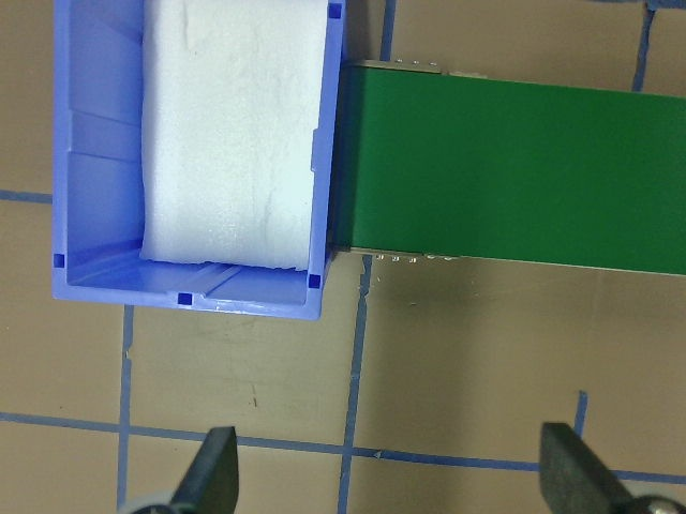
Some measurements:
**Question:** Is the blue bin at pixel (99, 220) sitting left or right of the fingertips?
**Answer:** Left.

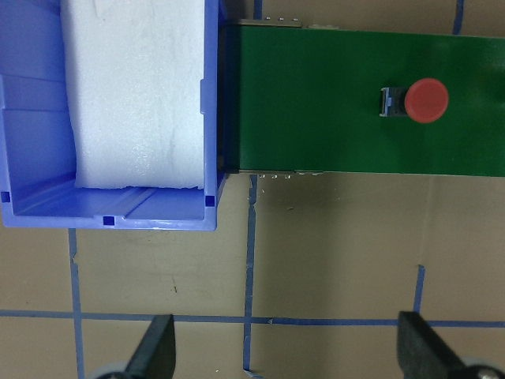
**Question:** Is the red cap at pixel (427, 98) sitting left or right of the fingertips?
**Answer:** Right.

